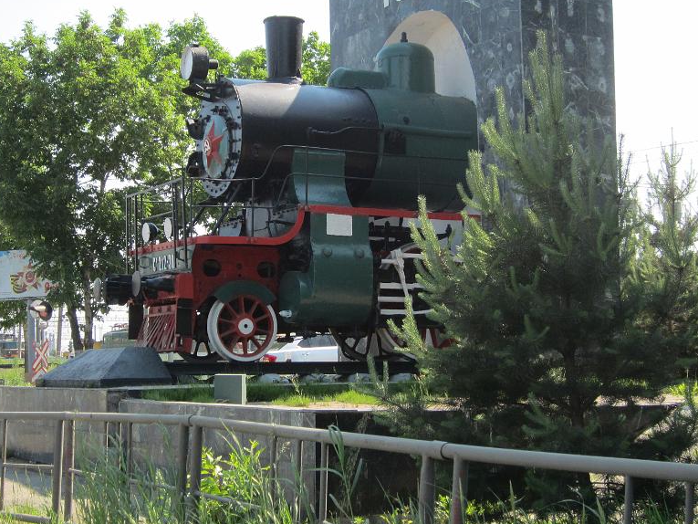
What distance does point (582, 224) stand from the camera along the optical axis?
6068 millimetres

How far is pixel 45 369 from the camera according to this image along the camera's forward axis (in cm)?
2132

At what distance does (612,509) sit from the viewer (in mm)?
5627

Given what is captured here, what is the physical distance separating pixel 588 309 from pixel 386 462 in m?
2.35

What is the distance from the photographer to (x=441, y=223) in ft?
42.9

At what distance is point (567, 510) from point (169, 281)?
7.25 metres

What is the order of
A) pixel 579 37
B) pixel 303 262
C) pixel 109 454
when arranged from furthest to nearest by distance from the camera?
pixel 579 37 → pixel 303 262 → pixel 109 454

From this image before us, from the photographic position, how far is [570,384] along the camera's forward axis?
19.6ft

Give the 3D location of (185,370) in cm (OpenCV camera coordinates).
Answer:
(-198, 131, 1152)

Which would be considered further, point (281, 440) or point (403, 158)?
point (403, 158)

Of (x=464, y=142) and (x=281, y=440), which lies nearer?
(x=281, y=440)

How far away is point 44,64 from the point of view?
23.4 m

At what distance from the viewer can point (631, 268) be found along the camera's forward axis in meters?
6.33

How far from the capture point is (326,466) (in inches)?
182

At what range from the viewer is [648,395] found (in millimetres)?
6066

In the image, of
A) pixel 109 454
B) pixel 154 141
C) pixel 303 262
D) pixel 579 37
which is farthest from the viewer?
pixel 154 141

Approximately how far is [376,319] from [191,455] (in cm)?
715

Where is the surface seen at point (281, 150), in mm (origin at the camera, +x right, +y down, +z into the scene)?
(-890, -1474, 12526)

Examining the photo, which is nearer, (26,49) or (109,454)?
(109,454)

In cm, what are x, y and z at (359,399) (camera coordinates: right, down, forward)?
(10, 129, 900)

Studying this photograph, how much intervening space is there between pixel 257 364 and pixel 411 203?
384cm

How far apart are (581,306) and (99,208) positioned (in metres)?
18.9

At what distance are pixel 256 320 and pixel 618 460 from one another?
28.8 feet
